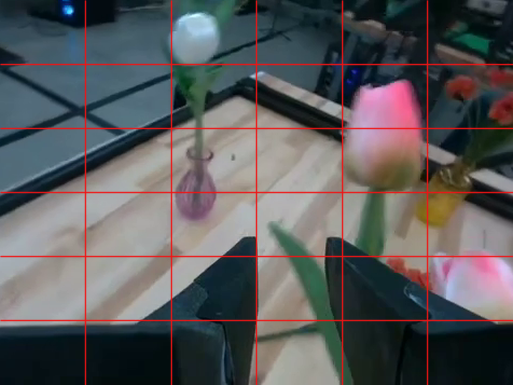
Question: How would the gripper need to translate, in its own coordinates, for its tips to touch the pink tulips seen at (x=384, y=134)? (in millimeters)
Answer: right by 41 millimeters, then up by 29 millimeters, then forward by 48 millimeters

